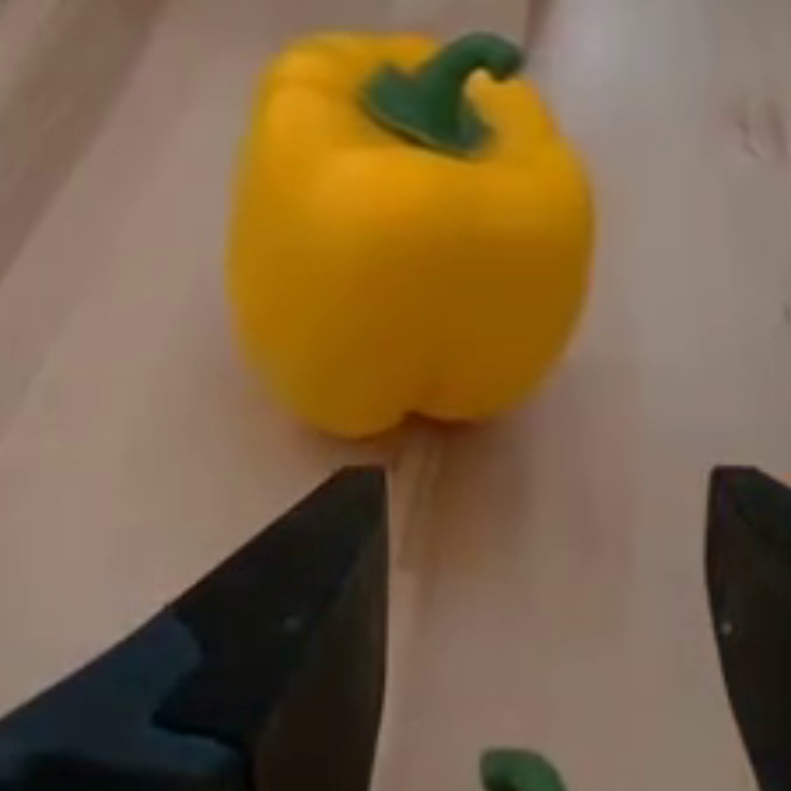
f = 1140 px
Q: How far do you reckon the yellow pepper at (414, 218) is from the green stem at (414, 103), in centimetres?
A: 3 cm
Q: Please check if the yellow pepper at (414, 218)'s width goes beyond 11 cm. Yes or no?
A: no
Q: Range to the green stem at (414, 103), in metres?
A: 0.22 m
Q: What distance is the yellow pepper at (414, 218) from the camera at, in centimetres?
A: 20 cm
